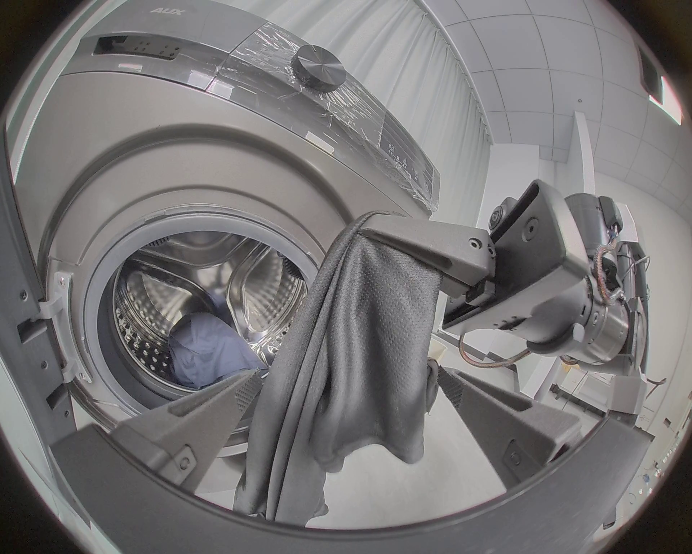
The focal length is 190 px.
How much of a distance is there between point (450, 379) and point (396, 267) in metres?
0.065

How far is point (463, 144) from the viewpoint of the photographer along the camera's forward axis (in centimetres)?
144.1

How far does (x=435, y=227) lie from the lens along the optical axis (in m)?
0.092

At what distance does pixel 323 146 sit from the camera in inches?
6.80

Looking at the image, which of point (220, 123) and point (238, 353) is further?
point (238, 353)

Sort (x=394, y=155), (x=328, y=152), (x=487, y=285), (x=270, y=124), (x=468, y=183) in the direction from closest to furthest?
1. (x=487, y=285)
2. (x=270, y=124)
3. (x=328, y=152)
4. (x=394, y=155)
5. (x=468, y=183)

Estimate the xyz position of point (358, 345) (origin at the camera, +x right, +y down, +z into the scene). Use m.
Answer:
(0.007, 0.036, 0.092)

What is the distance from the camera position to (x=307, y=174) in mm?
180

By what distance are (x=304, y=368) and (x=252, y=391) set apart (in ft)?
0.110

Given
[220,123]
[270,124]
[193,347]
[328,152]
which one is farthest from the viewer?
[193,347]

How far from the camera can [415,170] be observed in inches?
10.35

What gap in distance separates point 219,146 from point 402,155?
0.766 feet

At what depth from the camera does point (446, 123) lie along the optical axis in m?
1.181

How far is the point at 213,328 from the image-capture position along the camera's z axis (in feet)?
1.168

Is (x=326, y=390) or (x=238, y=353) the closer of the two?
(x=326, y=390)

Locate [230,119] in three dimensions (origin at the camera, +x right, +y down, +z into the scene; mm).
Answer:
(-99, -134, 115)

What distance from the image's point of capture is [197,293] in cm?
37.2

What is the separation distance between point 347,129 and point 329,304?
193 mm

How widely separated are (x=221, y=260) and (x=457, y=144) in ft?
6.766

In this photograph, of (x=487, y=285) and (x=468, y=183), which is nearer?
(x=487, y=285)

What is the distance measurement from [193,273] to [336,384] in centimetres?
44.2

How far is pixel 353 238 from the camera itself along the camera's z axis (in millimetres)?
104

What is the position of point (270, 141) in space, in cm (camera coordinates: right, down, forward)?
(-6.9, -12.5, 14.3)
